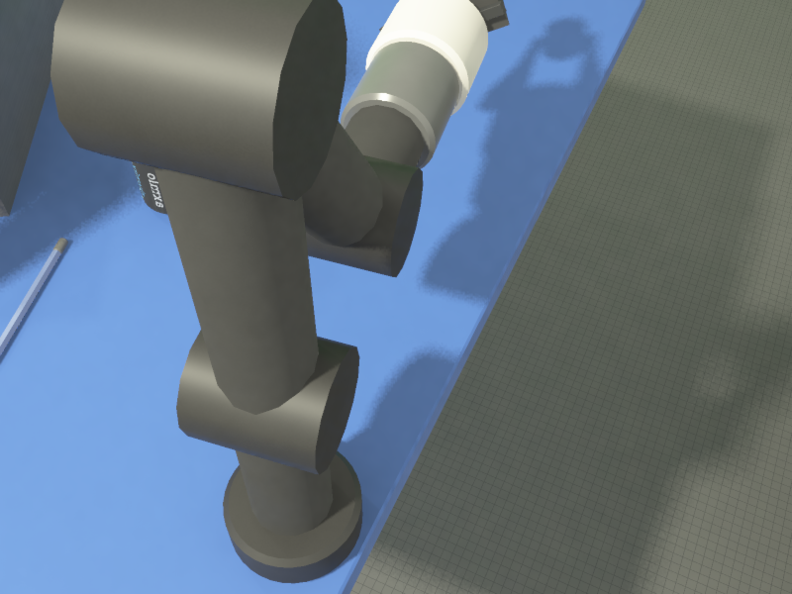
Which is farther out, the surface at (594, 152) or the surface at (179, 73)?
surface at (594, 152)
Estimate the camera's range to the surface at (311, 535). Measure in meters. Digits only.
0.52
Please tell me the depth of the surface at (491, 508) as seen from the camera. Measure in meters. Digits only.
1.35
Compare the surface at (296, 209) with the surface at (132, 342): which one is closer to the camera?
surface at (296, 209)
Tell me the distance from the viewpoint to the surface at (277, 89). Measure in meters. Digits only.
0.24
